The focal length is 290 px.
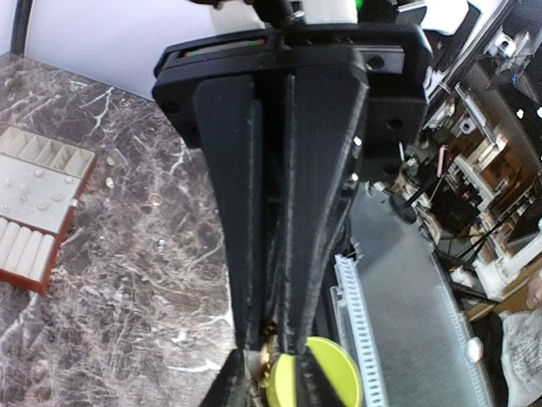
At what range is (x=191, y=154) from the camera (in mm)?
502

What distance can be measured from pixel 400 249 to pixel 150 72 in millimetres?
722

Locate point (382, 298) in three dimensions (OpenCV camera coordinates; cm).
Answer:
(22.1, 17.3, 49.3)

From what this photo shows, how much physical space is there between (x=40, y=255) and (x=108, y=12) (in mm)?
535

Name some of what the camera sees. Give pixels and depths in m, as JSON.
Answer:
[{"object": "brown-edged tray", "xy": [24, 243], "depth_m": 0.227}]

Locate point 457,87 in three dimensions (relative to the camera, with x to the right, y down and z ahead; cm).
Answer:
(49.6, -29.8, 58.7)

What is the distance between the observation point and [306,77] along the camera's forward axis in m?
0.076

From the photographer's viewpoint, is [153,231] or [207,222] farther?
[207,222]

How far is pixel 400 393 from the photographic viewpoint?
35.2 cm

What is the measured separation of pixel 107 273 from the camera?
28.5 centimetres

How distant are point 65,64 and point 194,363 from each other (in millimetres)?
698

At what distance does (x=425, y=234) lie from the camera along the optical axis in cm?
81.1

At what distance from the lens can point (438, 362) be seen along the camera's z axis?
0.438m

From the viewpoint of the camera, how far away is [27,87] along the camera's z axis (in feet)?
1.271

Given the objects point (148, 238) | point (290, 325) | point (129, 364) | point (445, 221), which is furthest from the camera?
point (445, 221)

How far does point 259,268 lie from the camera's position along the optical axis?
0.075 meters

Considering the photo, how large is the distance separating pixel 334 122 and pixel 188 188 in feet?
1.287

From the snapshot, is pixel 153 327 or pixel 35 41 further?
pixel 35 41
